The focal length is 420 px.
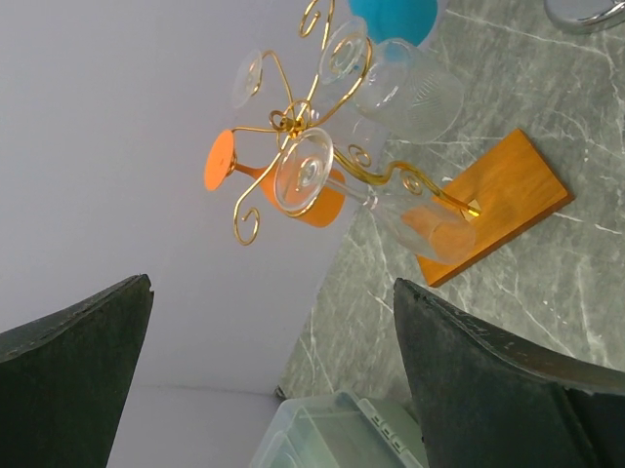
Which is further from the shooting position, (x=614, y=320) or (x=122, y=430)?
(x=122, y=430)

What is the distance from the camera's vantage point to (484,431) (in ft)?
0.270

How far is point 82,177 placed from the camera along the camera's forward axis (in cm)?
57.2

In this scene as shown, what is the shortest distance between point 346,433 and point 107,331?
43.8cm

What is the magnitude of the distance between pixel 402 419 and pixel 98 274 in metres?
0.490

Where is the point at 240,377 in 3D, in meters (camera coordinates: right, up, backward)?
(-0.145, -0.289, -0.837)

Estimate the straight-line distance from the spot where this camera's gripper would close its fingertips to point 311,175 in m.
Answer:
0.199

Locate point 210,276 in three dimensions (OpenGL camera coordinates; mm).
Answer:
(-179, -74, -726)

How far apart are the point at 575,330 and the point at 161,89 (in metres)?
0.600

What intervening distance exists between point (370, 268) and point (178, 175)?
357 millimetres

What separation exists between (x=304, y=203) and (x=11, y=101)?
1.417 ft

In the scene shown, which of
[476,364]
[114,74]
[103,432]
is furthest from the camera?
[114,74]

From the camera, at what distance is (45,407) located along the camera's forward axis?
0.082 meters

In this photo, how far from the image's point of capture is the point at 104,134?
1.862 feet

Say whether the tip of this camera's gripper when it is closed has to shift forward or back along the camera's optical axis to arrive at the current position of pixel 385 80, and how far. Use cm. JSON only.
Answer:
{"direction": "forward", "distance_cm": 19.5}

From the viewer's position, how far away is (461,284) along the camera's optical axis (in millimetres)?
597

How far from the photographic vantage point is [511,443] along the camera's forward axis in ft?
0.240

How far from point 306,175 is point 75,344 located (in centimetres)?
26.5

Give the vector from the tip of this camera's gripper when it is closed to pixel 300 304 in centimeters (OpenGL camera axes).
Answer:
(-1.0, -12.2, -69.2)

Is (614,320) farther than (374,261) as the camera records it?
No

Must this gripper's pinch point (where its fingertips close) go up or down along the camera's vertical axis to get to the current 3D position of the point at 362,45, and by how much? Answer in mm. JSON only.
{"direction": "up", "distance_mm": 163}

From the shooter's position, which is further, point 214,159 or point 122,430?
point 122,430

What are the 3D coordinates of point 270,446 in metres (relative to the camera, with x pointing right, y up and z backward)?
(-0.051, -0.253, -0.497)

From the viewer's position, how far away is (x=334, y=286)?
806 mm

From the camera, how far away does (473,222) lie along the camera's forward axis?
581 mm

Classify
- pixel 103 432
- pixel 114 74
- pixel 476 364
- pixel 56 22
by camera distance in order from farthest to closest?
pixel 114 74 → pixel 56 22 → pixel 103 432 → pixel 476 364

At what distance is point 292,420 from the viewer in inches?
19.26
